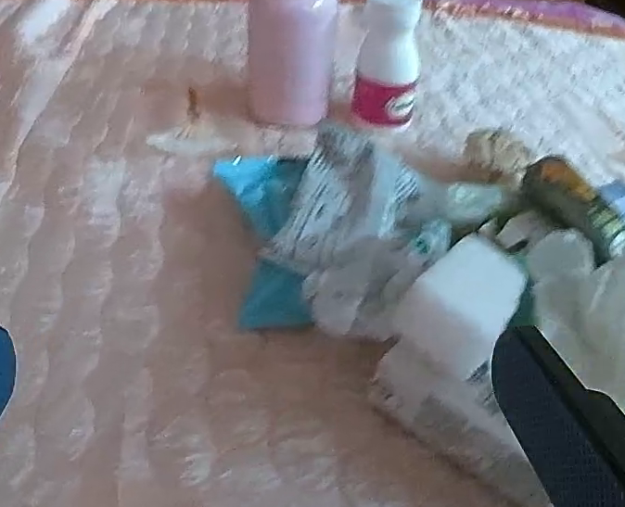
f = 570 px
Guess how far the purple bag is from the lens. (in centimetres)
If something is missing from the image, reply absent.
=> absent
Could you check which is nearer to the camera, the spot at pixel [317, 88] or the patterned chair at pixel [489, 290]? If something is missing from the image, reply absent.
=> absent
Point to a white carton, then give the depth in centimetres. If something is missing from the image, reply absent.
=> [457, 302], 21.5 cm
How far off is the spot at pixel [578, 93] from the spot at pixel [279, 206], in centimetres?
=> Roughly 37.8 cm in a straight line.
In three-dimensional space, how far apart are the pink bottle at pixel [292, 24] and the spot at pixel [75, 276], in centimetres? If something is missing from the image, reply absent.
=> Somewhere around 22.1 cm.
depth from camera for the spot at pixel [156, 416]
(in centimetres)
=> I'd estimate 24.9 cm.
